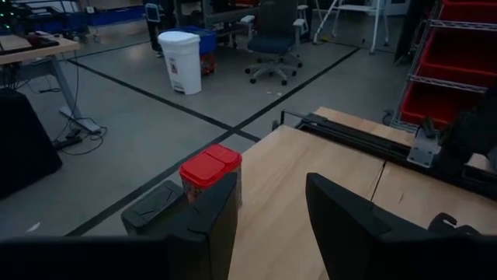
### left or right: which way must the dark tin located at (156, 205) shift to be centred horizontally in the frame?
right

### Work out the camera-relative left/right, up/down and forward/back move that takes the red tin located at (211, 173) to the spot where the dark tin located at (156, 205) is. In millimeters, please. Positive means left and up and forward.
(45, -25, -38)

